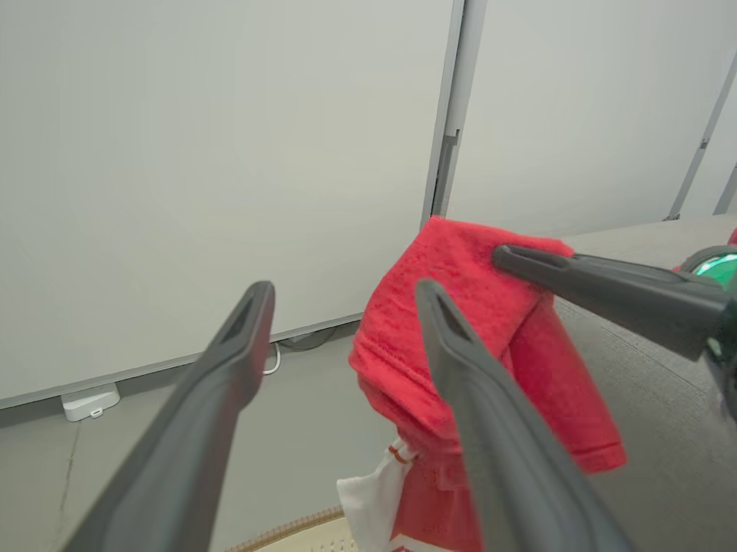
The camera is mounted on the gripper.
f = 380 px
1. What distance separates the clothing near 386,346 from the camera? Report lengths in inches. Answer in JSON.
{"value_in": 6.4}
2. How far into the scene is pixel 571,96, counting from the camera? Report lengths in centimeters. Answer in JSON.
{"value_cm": 90.1}
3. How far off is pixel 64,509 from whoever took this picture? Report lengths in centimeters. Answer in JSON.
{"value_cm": 53.7}
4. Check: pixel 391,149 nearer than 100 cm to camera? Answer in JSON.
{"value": true}
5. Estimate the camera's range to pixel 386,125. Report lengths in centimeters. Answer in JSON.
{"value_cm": 71.5}
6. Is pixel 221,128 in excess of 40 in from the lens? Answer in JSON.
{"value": false}
